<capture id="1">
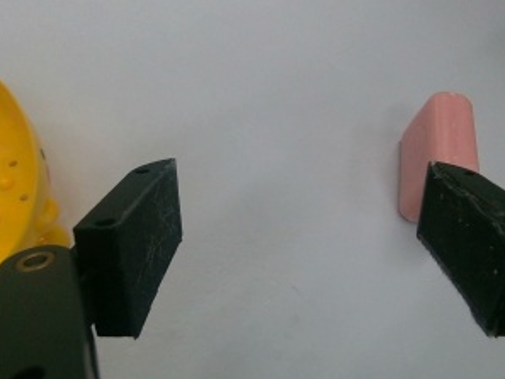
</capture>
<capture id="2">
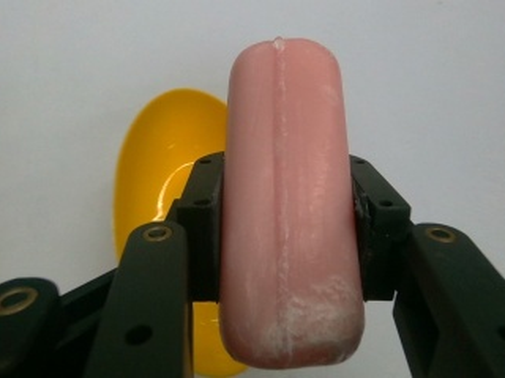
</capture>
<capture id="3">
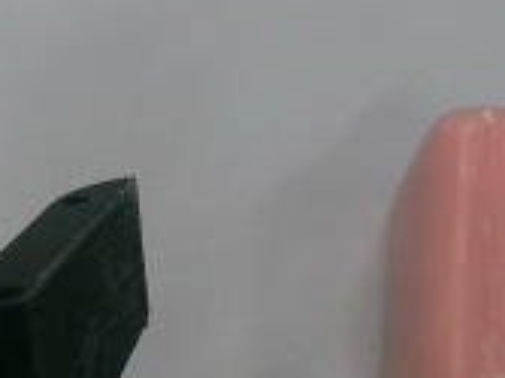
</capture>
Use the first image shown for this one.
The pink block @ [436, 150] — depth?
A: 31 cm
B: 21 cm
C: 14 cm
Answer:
B: 21 cm
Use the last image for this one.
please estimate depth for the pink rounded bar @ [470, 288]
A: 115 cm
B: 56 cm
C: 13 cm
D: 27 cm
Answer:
C: 13 cm
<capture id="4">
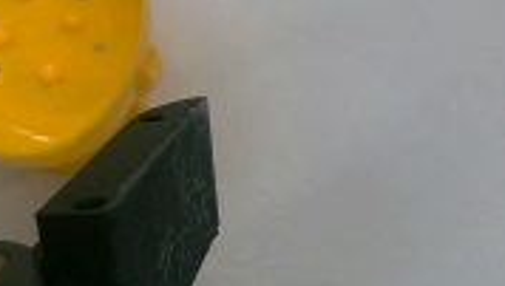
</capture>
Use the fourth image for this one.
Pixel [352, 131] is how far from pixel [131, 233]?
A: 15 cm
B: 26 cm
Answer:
A: 15 cm
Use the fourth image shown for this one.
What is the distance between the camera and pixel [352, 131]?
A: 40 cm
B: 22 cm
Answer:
B: 22 cm
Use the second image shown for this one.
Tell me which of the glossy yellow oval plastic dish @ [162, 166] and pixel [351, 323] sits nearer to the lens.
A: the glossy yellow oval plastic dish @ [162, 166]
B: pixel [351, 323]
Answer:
B: pixel [351, 323]
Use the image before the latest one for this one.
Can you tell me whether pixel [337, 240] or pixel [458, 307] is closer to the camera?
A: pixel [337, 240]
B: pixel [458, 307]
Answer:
B: pixel [458, 307]
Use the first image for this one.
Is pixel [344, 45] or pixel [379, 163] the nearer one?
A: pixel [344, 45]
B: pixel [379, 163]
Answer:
B: pixel [379, 163]
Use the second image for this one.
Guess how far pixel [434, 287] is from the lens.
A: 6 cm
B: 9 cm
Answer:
A: 6 cm
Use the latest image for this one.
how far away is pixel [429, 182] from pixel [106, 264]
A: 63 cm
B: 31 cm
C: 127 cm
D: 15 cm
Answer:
D: 15 cm
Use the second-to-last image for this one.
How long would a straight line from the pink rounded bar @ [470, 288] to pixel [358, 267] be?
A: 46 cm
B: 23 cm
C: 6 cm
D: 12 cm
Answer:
C: 6 cm
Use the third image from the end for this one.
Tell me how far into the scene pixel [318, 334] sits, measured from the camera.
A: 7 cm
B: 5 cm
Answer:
A: 7 cm
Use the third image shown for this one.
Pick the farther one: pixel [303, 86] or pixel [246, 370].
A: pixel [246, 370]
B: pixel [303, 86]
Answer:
B: pixel [303, 86]
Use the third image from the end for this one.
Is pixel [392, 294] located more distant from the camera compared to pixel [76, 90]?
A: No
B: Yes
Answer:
A: No
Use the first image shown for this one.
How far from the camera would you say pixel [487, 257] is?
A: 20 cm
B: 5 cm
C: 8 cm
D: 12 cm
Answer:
C: 8 cm
